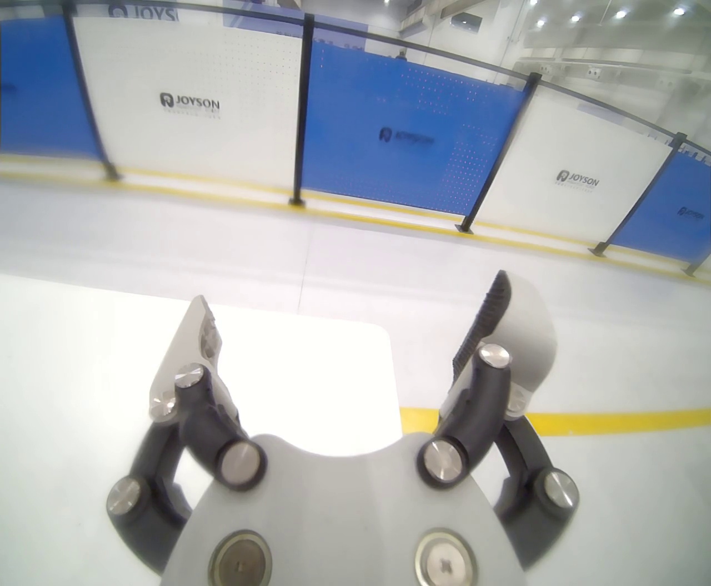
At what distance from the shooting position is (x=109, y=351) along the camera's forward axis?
1.225 feet

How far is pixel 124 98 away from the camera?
1666 millimetres

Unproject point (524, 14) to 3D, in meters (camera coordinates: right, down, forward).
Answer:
(1.265, -1.954, 1.758)

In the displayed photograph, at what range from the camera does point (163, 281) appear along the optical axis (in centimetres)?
132.6

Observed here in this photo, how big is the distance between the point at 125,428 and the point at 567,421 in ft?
4.94

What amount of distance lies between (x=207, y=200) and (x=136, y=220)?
461 mm

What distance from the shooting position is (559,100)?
66.69 inches

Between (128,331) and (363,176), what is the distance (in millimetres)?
1902

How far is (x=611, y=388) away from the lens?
49.61 inches

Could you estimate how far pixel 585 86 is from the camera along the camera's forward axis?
5.682ft

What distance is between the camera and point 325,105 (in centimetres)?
172.5

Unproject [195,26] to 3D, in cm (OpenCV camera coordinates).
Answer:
(-89.9, -148.1, 143.1)

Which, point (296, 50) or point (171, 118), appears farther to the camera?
point (171, 118)

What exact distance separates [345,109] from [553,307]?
6.127 feet

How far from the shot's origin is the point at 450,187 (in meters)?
2.09

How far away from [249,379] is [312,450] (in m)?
0.13

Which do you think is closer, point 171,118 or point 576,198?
point 171,118

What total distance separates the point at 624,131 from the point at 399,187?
1.71m

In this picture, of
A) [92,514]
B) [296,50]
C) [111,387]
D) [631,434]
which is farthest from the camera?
[296,50]

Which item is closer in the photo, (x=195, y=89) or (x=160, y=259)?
(x=160, y=259)

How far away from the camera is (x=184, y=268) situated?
1.41 m

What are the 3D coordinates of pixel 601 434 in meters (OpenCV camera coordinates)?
(1.084, 0.661, 1.071)

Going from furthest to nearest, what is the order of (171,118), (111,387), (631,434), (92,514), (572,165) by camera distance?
(572,165) → (171,118) → (631,434) → (111,387) → (92,514)
